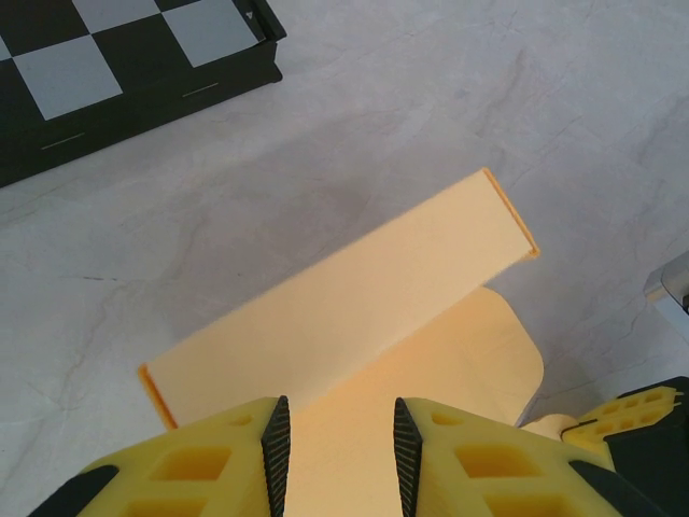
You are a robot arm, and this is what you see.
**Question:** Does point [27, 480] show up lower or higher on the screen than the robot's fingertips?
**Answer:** lower

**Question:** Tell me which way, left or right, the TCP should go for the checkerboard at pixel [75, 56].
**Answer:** left

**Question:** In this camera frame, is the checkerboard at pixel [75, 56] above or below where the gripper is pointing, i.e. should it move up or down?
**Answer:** up

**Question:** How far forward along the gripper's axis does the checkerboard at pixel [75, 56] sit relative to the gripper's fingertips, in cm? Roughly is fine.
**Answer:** 18

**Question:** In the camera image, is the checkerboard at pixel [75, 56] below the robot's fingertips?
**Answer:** no

